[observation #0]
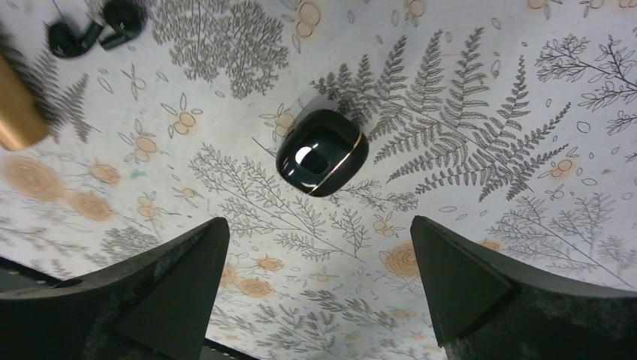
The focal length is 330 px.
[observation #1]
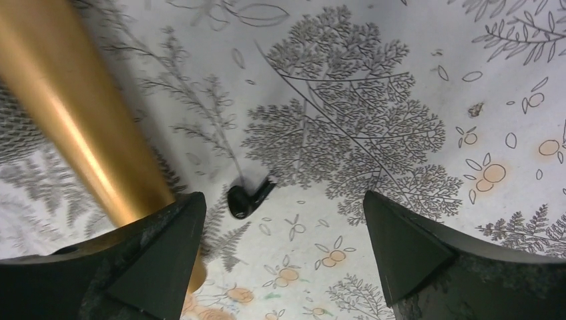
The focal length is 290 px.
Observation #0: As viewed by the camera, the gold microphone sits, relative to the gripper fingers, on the left.
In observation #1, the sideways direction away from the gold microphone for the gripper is right.
